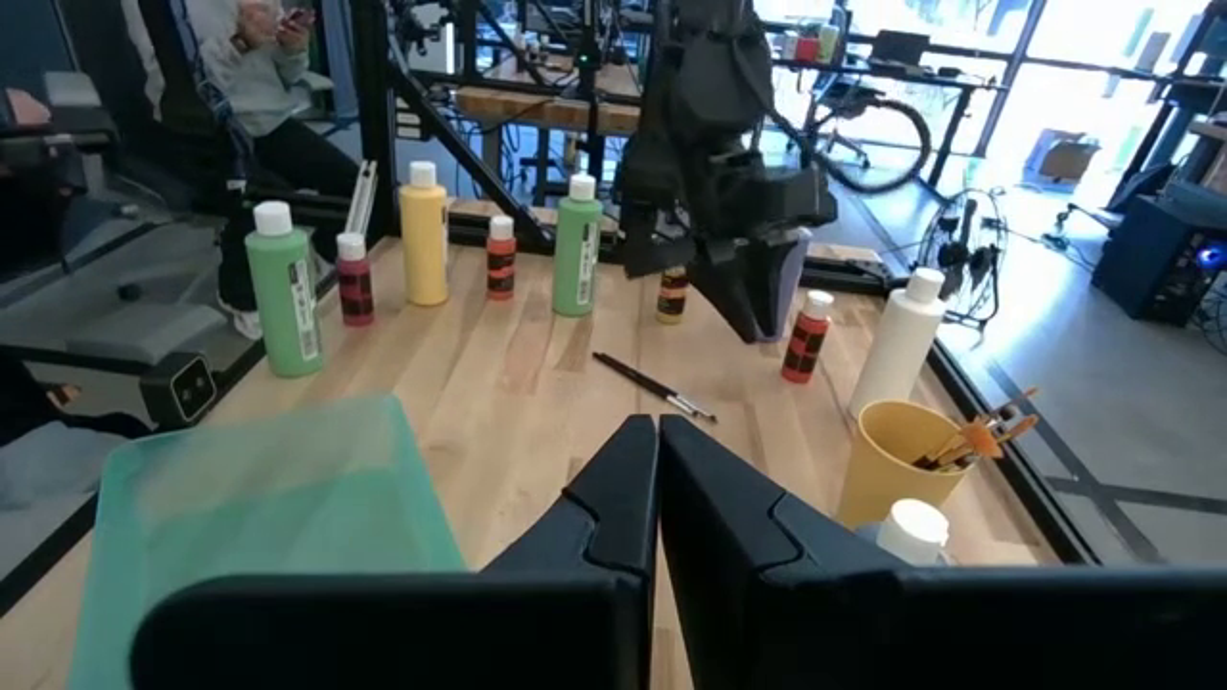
which way does the yellow bottle near (424, 198) need to move to get to the yellow cup near (905, 430)? left or right?

Right.

Going by the image alone, is the white bottle near (913, 313) on the right or the left of the green bottle near (278, 255)?

Right.

In image coordinates, must the green bottle near (278, 255) move up or down to reach the yellow cup near (905, 430)?

Down.

Relative to the photo, should the white bottle near (913, 313) be pushed down or up so it arrives at the yellow cup near (905, 430)?

Down.

